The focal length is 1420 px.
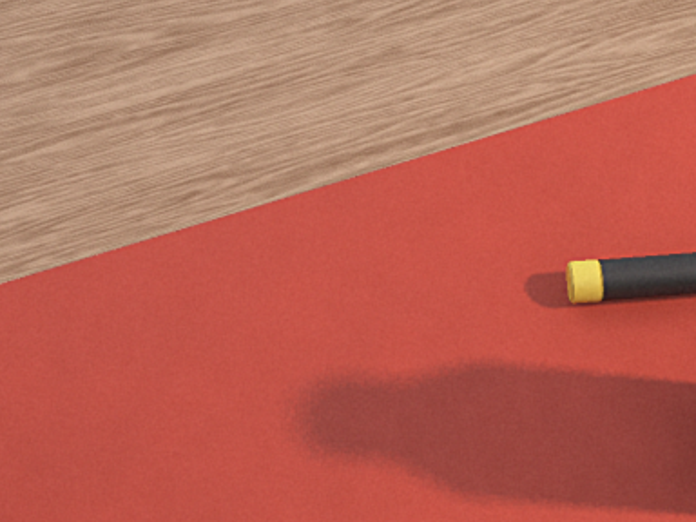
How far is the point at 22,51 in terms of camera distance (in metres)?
1.789

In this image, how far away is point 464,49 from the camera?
68.59 inches

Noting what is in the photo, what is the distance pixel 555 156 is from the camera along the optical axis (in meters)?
0.580

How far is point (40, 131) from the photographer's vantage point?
1.718 metres

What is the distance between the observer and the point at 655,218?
1.835 feet

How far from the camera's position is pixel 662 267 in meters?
0.528

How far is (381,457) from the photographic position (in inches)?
20.17

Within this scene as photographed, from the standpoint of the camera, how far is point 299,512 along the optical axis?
503mm

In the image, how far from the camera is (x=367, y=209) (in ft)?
1.878
